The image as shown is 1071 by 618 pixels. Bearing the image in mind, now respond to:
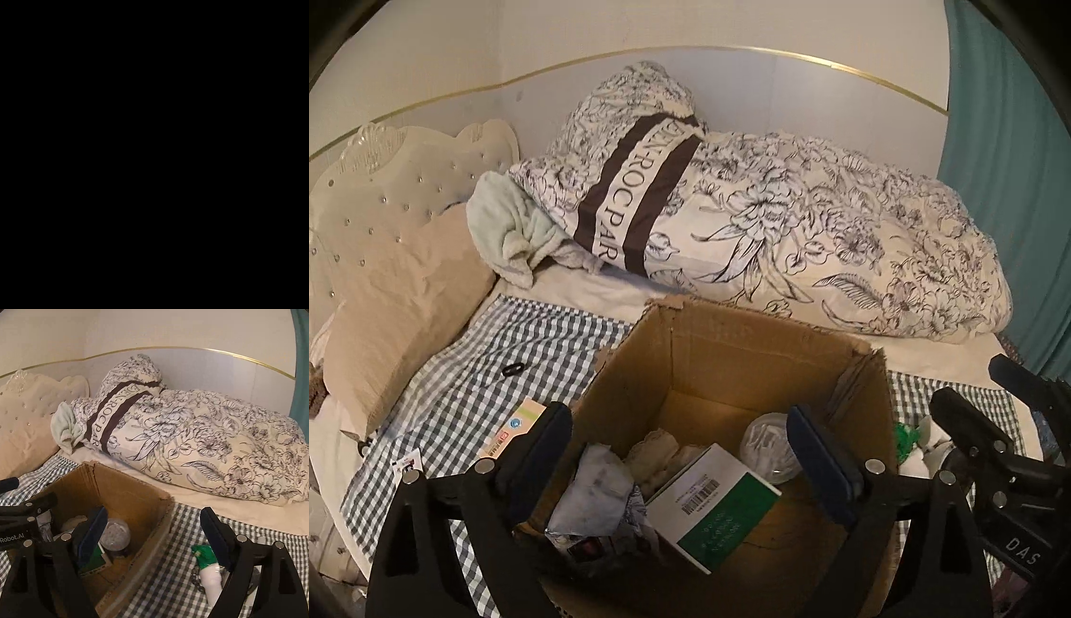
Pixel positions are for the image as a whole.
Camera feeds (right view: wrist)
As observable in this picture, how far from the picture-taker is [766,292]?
1.404 ft

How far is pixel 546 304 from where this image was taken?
497mm

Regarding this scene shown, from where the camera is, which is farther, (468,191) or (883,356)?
(468,191)

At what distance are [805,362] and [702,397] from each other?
142 mm

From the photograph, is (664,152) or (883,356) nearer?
(883,356)

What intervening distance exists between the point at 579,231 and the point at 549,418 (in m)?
0.431

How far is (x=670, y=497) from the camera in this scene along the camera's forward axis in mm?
200

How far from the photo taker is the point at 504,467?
64mm

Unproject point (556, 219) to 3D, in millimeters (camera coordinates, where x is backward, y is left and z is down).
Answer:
(-455, 211, -187)

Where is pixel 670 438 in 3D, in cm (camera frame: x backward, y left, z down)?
(-28.4, 0.9, 11.4)

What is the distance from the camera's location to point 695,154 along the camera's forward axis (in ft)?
1.443

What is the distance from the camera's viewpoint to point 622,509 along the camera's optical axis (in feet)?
0.510

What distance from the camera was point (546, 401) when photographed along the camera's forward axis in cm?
35.6

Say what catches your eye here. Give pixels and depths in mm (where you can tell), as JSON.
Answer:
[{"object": "floral duvet", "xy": [785, 238], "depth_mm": 417}, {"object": "green-and-white carton", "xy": [714, 514], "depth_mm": 191}, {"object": "small black ring", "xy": [514, 368]}, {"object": "open cardboard box", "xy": [737, 342], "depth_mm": 287}, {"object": "mint towel", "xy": [514, 233], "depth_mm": 514}, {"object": "beige pillow", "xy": [394, 295]}]

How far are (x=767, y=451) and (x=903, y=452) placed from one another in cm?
21.4

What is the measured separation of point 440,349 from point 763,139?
810mm

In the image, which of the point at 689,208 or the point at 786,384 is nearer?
the point at 786,384

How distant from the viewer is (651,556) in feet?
0.653
